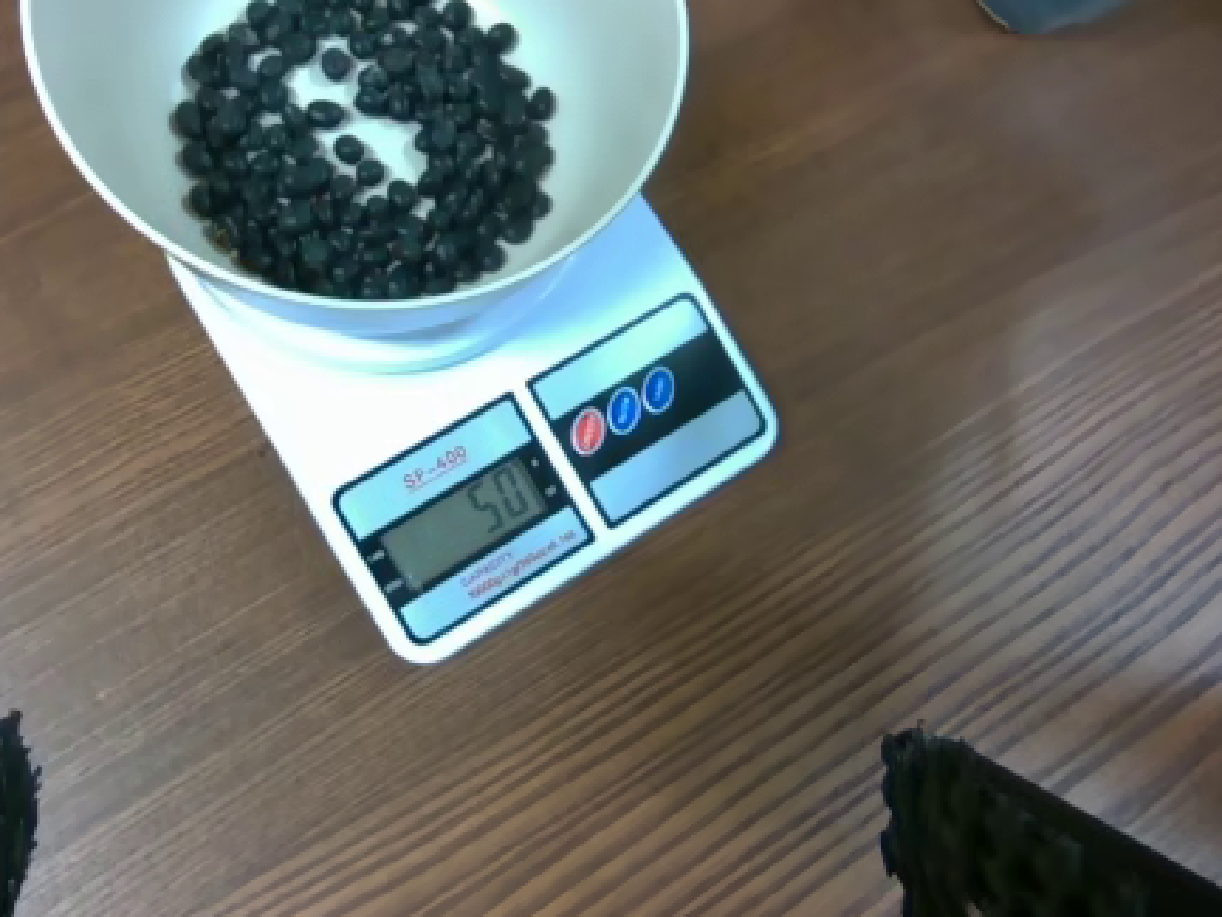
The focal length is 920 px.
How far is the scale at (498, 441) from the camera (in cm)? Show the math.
True size ≈ 15.0 cm
Opposite edges: (290, 471), (676, 248)
Size in the image = √((676 - 290)² + (471 - 248)²) = 446 px
Distance from the camera = focal length · true size / size in the image = 920 · 15.0 / 446 = 30.9 cm
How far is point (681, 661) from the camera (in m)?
0.31
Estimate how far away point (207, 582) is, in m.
0.29
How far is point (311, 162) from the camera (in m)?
0.28
